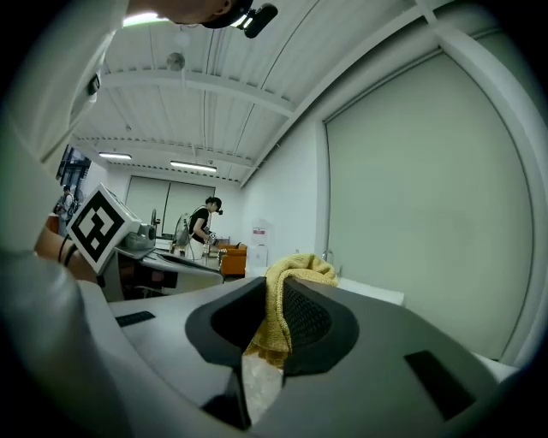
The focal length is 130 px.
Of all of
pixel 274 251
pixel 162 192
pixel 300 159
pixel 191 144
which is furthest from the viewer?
pixel 162 192

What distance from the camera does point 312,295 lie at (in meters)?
0.076

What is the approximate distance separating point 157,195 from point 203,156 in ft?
10.134

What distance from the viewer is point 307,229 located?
4.368ft

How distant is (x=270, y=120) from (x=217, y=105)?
90.4cm

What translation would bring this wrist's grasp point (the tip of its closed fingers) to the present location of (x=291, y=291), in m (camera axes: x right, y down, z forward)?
(0.020, 0.005, -0.015)

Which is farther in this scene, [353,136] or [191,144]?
[191,144]

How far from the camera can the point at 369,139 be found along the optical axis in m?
0.896

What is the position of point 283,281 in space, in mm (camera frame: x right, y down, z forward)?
(8, 55, 101)

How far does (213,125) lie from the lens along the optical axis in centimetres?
206.3

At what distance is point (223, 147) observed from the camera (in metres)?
2.839

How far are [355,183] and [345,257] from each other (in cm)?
66.0

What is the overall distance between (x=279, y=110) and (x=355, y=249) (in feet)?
6.200

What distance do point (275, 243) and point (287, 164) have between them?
125.9 cm

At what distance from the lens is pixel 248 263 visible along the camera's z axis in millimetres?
2122

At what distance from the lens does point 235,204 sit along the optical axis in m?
4.865

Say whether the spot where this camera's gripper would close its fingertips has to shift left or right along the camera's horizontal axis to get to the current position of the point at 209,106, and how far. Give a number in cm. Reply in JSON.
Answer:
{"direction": "left", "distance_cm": 105.5}

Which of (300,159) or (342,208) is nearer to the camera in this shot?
(342,208)

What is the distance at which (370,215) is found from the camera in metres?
0.878

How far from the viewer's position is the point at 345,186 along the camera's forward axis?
113.1 cm

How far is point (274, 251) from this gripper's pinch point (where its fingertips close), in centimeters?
195.2

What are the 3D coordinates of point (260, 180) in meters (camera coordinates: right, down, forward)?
(-0.347, -0.927, 3.164)

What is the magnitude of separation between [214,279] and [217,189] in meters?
5.205

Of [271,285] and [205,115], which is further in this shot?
[205,115]

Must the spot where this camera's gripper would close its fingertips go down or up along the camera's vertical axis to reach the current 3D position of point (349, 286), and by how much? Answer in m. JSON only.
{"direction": "down", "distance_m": 0.438}

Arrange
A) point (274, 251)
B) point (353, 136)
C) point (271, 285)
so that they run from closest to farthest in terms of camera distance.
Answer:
point (271, 285)
point (353, 136)
point (274, 251)

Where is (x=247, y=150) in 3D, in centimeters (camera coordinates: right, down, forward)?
(-67.6, -164.6, 293.9)
